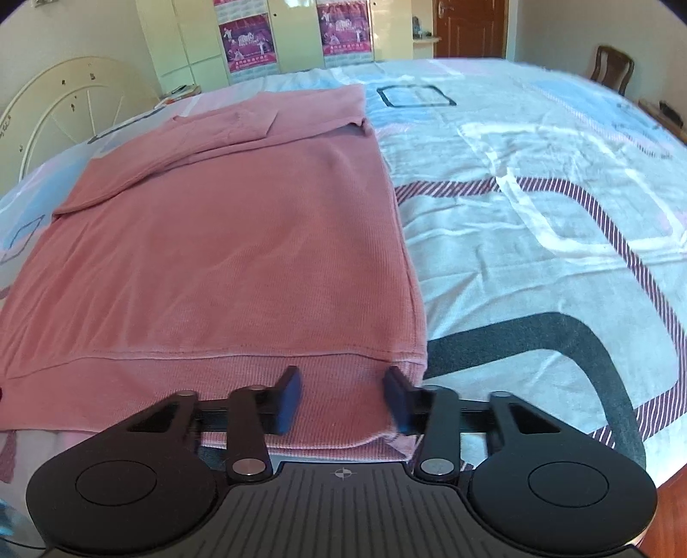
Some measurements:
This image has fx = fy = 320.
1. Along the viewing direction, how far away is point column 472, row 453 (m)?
The camera is 0.127 m from point column 472, row 453.
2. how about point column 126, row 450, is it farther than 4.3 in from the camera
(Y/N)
N
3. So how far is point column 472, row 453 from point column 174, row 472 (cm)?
12.6 cm or so.
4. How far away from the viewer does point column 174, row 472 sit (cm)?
Roughly 5.0 cm.
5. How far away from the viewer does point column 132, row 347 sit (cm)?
19.1 cm from the camera.
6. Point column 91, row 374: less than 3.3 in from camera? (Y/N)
N
